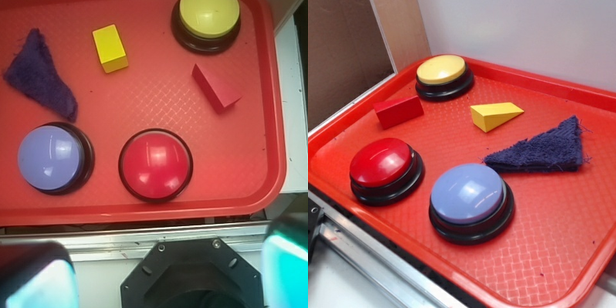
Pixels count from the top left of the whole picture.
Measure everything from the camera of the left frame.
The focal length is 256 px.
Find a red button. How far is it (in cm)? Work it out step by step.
Position in the image: (155, 163)
Opposite edges: (119, 166), (192, 166)
Size in the image = 192 - 119 = 73 px
Physical size ≈ 8.5 cm
Depth = focal length × physical size / size in the image = 256 × 8.5 / 73 = 29.8 cm
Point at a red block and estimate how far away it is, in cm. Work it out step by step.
Position in the image: (215, 87)
Opposite edges: (200, 65), (230, 106)
Size in the image = √((230 - 200)² + (106 - 65)²) = 51 px
Physical size ≈ 6.0 cm
Depth = focal length × physical size / size in the image = 256 × 6.0 / 51 = 30.1 cm
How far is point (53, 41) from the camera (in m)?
0.322
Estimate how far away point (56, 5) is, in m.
0.326
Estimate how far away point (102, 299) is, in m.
0.297
